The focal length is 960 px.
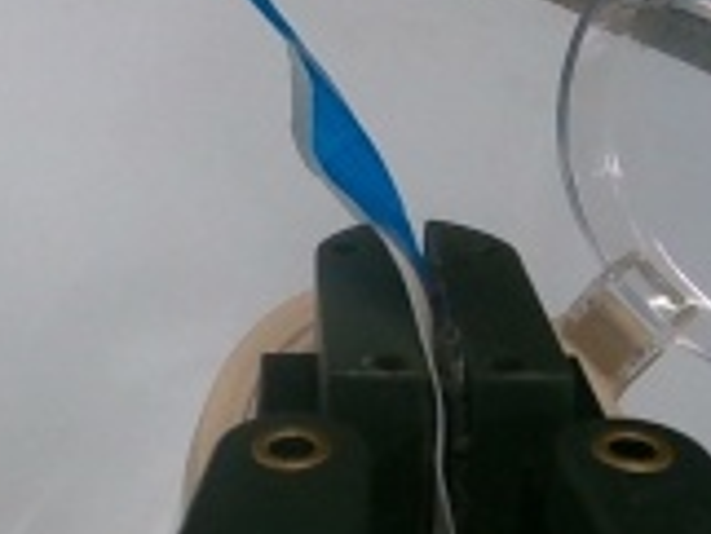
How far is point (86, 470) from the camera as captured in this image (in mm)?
238

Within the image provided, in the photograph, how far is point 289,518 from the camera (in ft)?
0.227

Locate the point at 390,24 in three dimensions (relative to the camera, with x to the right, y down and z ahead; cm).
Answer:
(1.3, -8.8, 35.8)

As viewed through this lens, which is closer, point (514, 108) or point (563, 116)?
point (563, 116)

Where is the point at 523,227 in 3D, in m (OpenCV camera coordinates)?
(0.055, -0.013, 0.319)

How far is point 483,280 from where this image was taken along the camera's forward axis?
112mm

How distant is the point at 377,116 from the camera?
33.1 cm

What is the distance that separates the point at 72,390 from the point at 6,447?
2.2 centimetres

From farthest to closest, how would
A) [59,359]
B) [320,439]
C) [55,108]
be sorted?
[55,108] → [59,359] → [320,439]

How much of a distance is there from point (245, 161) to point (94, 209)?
0.051 meters

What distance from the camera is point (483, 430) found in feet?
0.290

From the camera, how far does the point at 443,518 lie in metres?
0.089

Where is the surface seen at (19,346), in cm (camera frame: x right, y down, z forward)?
(-8.9, 2.1, 25.3)

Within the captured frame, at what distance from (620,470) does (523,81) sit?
0.298m

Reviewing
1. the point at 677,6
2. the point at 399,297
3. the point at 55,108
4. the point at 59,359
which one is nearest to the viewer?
the point at 399,297

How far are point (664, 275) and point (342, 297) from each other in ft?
0.283

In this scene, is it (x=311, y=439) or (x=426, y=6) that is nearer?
(x=311, y=439)

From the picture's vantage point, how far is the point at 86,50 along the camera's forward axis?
1.038ft

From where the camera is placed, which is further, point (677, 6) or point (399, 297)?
point (677, 6)

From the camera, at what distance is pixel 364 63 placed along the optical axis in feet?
1.126

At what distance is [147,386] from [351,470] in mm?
189

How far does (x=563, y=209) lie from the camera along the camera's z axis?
328 millimetres

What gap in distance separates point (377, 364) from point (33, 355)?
7.24 inches
